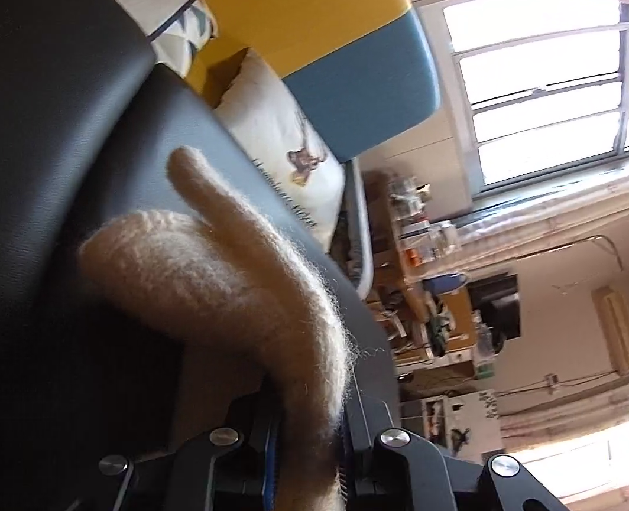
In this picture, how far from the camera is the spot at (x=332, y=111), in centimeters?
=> The depth is 98.0 cm.
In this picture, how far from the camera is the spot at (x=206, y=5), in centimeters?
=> The depth is 63.4 cm.
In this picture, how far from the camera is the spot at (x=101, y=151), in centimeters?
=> The depth is 24.2 cm.
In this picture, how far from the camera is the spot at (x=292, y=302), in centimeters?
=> The depth is 10.1 cm.
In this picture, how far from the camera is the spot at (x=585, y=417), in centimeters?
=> The depth is 225.0 cm.
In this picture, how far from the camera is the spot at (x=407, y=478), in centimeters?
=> The depth is 6.1 cm.
